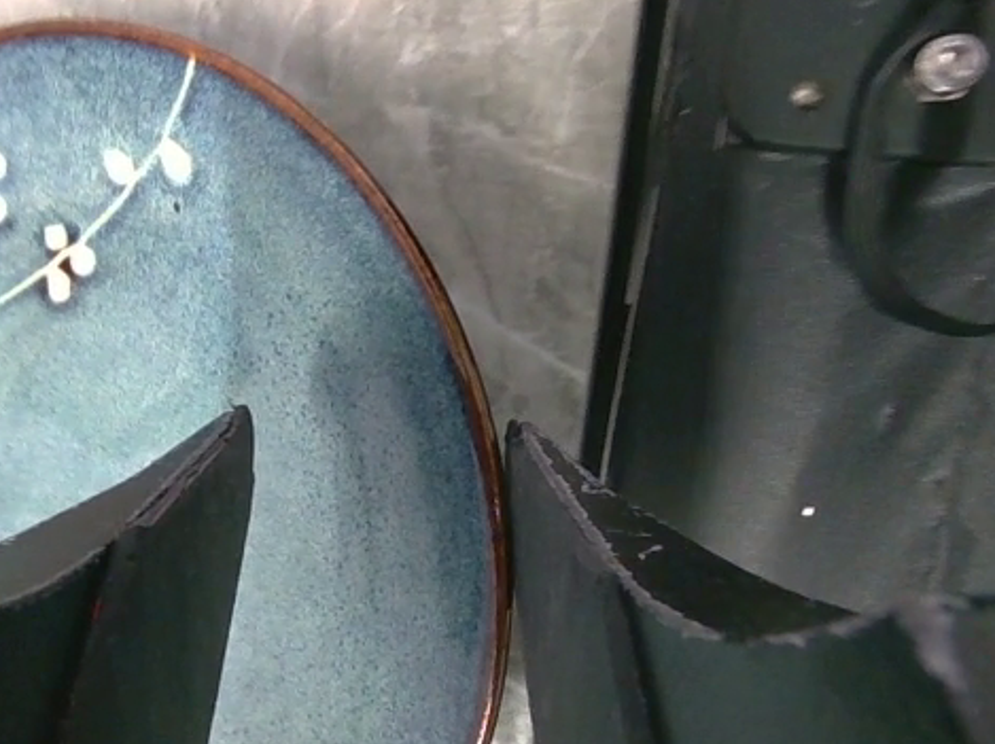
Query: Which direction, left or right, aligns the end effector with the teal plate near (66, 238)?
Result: left
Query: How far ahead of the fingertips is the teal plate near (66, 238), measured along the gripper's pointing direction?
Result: 6.7 cm
